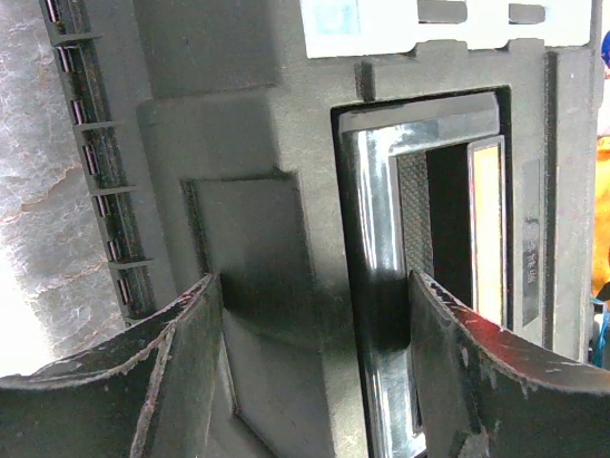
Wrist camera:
<question>Find the distance between the point at (215, 272) and the camera. [cm]</question>
<answer>14.9cm</answer>
<question>Tell me which of the point at (66, 324) and the point at (568, 298) sits nearer to the lens.</question>
<answer>the point at (568, 298)</answer>
<question>Find the depth of the point at (476, 65). [cm]</question>
<answer>13.8cm</answer>
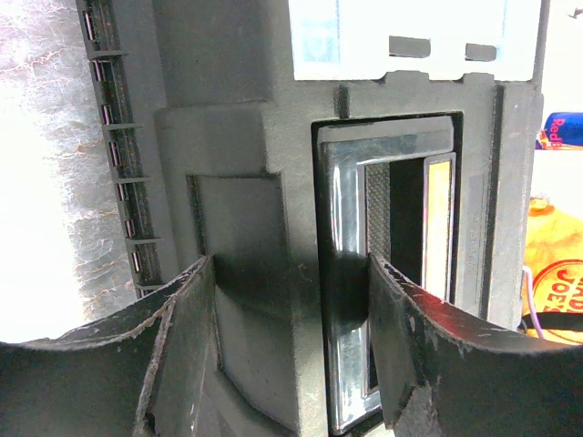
<question>Find the distance between the point at (230, 345) and the camera. [cm]</question>
<answer>15.2cm</answer>
<question>Tell me which of the point at (408, 282) and the point at (164, 351) sits nearer to the lens.</question>
<answer>the point at (164, 351)</answer>
<question>Find the depth of the point at (536, 81). [cm]</question>
<answer>18.1cm</answer>
